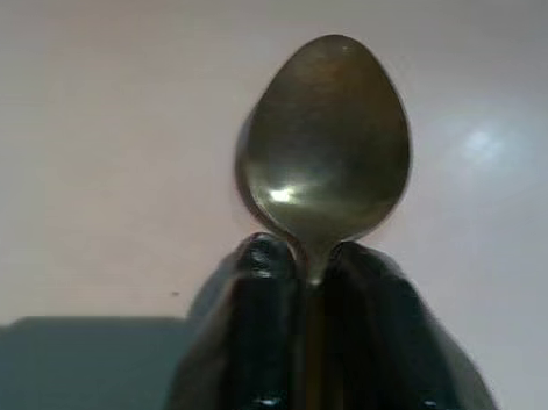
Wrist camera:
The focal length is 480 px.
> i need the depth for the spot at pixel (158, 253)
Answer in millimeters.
Approximately 116 mm.
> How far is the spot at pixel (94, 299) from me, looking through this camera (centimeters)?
About 11.0 cm.
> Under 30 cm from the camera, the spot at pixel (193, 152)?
Yes
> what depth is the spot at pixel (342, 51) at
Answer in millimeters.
137 mm, roughly.
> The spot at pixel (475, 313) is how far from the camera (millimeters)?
Its depth is about 102 mm.
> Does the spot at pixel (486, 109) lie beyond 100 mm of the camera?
Yes
